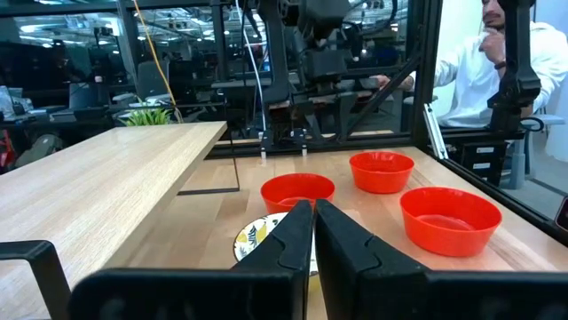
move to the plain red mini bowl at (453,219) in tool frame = 23.7 cm right / 16.9 cm down / 27.6 cm forward
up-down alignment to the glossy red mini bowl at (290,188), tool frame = 15.9 cm down
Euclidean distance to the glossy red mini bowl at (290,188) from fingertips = 39.8 cm
